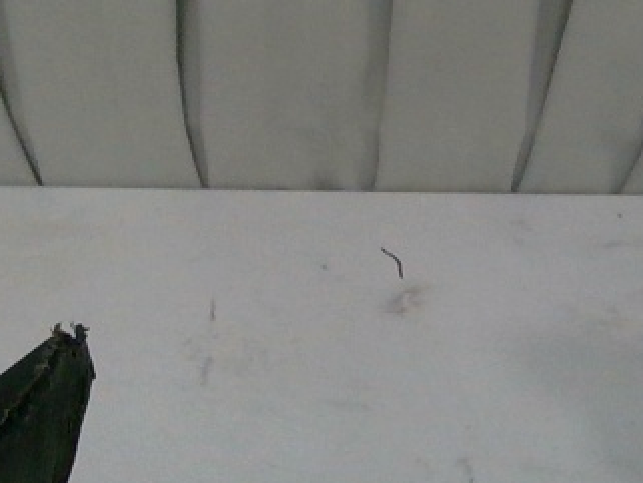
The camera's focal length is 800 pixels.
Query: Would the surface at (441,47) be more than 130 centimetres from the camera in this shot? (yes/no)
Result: No
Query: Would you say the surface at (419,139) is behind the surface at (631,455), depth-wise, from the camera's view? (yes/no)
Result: Yes
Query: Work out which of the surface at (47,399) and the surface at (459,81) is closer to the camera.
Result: surface at (47,399)
